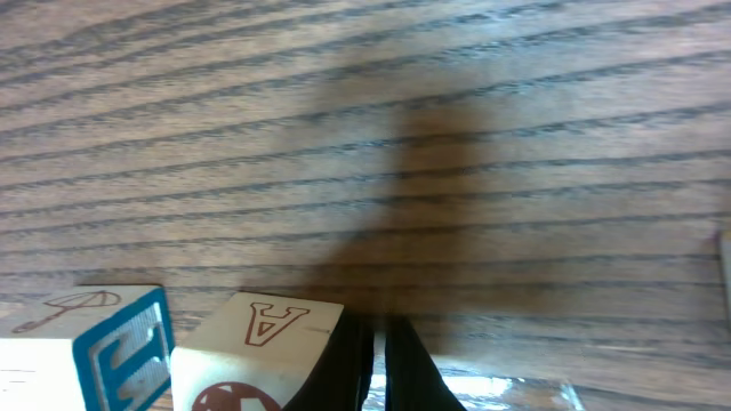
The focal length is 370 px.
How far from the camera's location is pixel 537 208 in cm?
8.6

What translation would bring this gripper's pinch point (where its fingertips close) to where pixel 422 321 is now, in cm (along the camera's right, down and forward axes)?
(1.5, -0.4, 0.1)

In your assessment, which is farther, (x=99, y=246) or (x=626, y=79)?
(x=99, y=246)

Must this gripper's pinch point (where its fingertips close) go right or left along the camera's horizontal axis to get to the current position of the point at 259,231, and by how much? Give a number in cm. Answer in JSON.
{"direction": "left", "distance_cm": 2.7}

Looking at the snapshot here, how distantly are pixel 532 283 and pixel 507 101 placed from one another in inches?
1.72

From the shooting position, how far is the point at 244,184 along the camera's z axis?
0.313 feet

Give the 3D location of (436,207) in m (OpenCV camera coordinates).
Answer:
(0.017, 0.000, 0.089)

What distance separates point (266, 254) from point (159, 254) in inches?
1.27

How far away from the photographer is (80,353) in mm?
80

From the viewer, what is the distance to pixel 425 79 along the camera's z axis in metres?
0.08

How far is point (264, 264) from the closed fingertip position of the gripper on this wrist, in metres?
0.03

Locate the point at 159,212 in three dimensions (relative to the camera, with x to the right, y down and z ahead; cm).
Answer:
(-5.7, 0.2, 10.1)

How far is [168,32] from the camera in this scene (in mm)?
91

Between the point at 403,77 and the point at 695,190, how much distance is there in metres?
0.07

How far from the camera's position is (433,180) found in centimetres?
8.8

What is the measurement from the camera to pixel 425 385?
61 millimetres

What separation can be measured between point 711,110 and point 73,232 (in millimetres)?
162

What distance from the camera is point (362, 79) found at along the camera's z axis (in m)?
0.09

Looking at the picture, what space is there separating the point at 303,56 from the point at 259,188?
0.03 m

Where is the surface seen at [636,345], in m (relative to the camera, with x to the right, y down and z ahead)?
(0.065, 0.033, 0.088)

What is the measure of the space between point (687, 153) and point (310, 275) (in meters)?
0.09

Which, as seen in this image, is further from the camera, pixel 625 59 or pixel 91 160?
pixel 91 160

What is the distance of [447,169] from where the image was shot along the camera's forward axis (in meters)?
0.09
